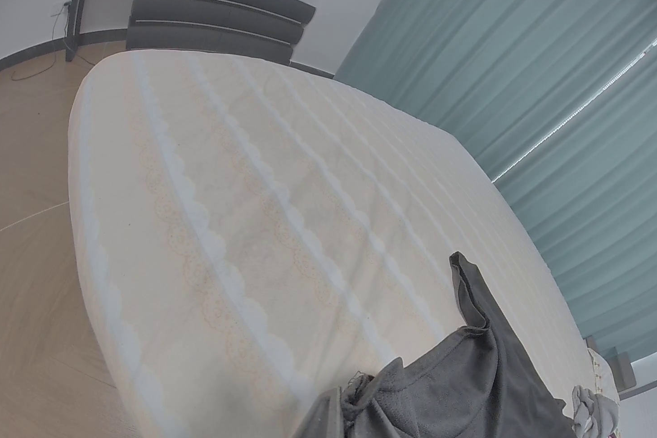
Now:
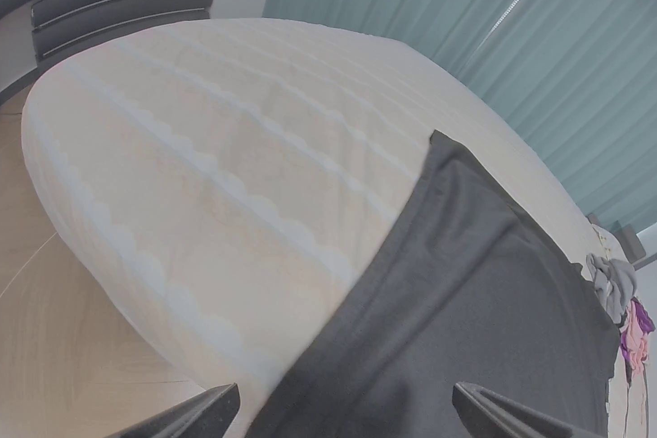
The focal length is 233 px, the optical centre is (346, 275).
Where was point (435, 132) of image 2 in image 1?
[456, 251]
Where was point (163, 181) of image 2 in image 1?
[167, 252]
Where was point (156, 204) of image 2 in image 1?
[153, 276]
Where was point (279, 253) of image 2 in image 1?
[253, 371]
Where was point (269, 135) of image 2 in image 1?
[287, 230]
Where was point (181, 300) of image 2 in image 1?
[148, 386]
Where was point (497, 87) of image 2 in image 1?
[529, 197]
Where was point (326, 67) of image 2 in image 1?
[372, 157]
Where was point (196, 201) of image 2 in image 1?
[191, 288]
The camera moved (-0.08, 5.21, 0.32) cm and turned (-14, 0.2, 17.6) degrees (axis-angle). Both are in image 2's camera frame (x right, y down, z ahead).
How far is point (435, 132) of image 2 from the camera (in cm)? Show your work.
In image 1: (456, 251)
Lens distortion: too large to triangulate
Depth ≈ 28.9 cm
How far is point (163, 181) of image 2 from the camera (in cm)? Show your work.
In image 1: (167, 252)
Lens distortion: too large to triangulate
Depth ≈ 12.1 cm
